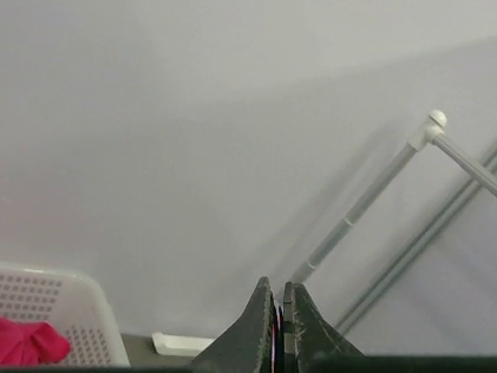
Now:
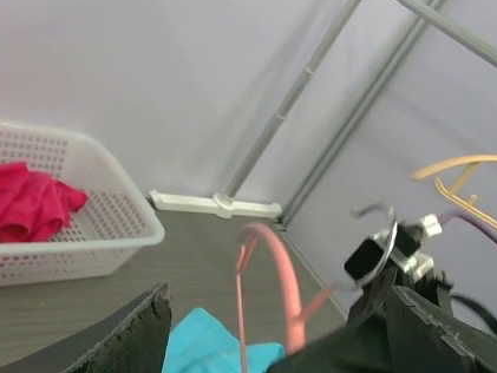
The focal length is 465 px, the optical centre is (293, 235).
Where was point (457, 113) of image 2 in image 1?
out of view
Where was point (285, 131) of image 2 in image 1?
[317, 275]
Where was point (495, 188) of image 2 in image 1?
out of view
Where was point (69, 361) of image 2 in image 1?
on the gripper
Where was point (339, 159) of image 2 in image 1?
[378, 308]
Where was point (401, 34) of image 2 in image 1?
[461, 183]
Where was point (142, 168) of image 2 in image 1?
[148, 308]
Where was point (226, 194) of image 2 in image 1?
hidden
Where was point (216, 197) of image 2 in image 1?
hidden
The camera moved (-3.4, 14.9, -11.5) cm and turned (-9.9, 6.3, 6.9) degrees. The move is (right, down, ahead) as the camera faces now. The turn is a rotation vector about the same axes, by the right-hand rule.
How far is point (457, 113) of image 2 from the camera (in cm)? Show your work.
In image 1: out of view, so can't triangulate
Estimated depth ≈ 94.1 cm
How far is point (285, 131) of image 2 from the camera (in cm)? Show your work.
In image 1: (317, 275)
Lens distortion: small
Without the rotation = (317, 275) rotated by (9.9, -6.3, -6.9) degrees = (266, 194)
Shift in y = 194 − 131 = 63 px
Pixels from centre = 194 − 235 = -41 px
Depth = (focal length × move down − pixels from centre × move ahead) / shift = (465 × 14.9 − (-41) × (-11.5)) / 63 = (6928.5 − 471.5) / 63 = 6457 / 63 = 102.5 cm
